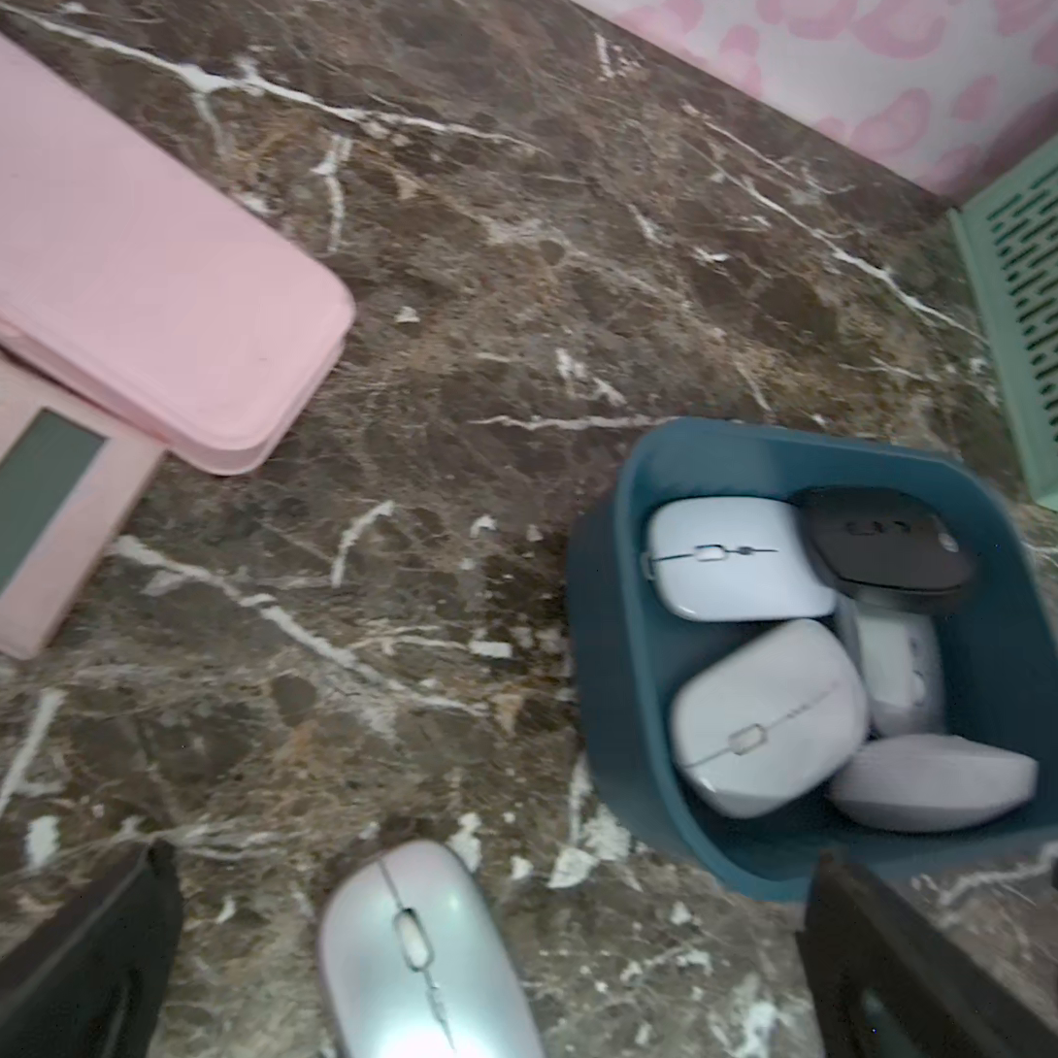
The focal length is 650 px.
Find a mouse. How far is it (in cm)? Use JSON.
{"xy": [428, 980], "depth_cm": 20.1}
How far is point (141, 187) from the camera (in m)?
0.246
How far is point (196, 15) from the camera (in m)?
0.324
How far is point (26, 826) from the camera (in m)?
0.195
